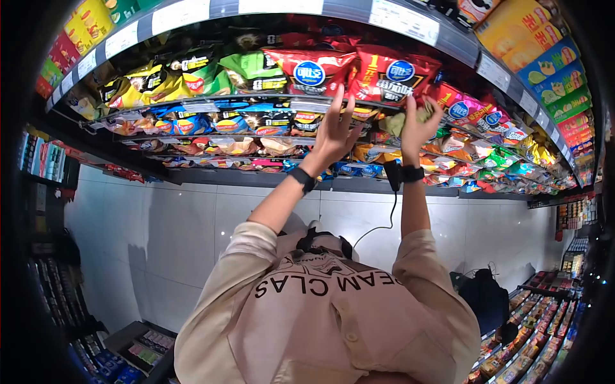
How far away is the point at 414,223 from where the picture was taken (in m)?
0.38

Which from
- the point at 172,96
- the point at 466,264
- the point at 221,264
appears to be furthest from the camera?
the point at 466,264

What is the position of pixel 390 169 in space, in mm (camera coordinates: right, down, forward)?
(164, -38, 428)

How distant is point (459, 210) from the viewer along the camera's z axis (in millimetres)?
1648

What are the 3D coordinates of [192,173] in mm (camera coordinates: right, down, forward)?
(-893, -93, 1184)

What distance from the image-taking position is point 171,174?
114.0 centimetres

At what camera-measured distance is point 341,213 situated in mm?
1499

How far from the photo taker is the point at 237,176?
1218 millimetres

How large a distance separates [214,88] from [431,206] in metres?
1.80

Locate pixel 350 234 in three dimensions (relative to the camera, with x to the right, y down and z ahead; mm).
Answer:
(262, 391, 1559)

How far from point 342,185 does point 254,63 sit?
1089mm

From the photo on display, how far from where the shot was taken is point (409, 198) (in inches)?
15.51

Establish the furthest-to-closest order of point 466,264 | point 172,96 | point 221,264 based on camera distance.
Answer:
point 466,264 > point 172,96 > point 221,264

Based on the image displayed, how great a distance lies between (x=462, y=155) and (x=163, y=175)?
5.955ft

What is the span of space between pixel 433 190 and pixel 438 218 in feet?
1.32

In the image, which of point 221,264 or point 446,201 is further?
point 446,201

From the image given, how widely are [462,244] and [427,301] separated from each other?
6.620 ft

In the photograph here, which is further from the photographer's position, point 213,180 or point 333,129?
point 213,180

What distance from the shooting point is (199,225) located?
4.601ft

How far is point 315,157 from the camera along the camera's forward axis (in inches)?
15.57

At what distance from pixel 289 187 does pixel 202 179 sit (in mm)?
1169

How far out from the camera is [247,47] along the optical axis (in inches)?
12.86

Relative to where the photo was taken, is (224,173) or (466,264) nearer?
(224,173)
